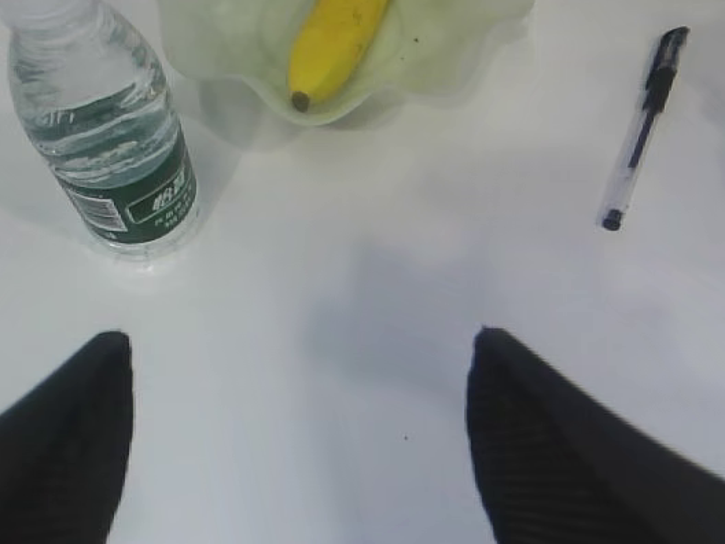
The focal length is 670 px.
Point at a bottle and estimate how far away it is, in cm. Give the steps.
Position in the image: (100, 127)
Endpoints: (22, 127), (148, 44)
Apparent size = sqrt((148 - 22)**2 + (127 - 44)**2) = 151 px
Physical size ~ 5.7 cm
Distance = focal length * physical size / apparent size = 670 * 5.7 / 151 = 25.3 cm
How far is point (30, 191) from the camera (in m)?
0.372
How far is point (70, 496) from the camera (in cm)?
9.1
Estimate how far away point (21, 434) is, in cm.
8.4
